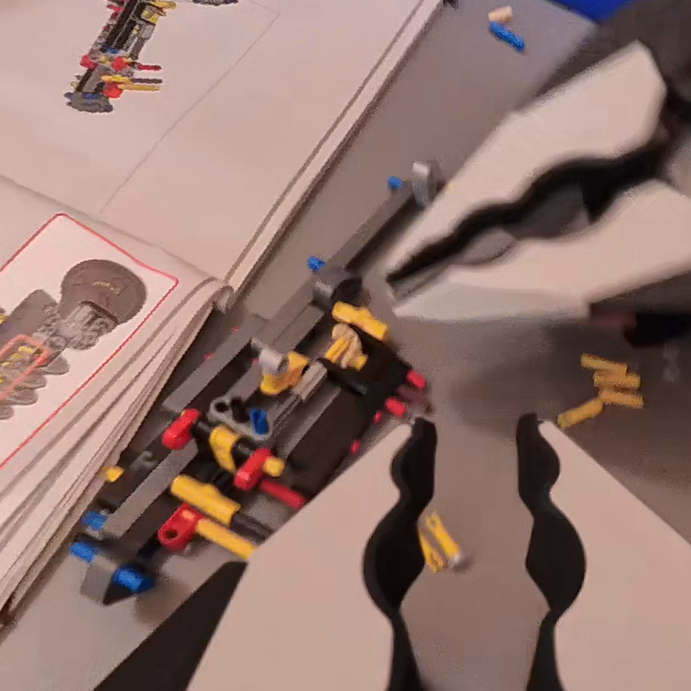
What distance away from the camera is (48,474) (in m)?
0.229

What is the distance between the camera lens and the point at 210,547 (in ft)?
0.729

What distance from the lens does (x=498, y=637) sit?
19.9 centimetres

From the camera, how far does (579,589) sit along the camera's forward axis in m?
0.079

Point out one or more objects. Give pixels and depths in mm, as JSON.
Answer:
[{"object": "lego assembly", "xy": [237, 442], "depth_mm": 219}, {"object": "open instruction booklet", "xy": [123, 93], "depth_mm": 352}]

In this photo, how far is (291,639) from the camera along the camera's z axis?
0.078 m
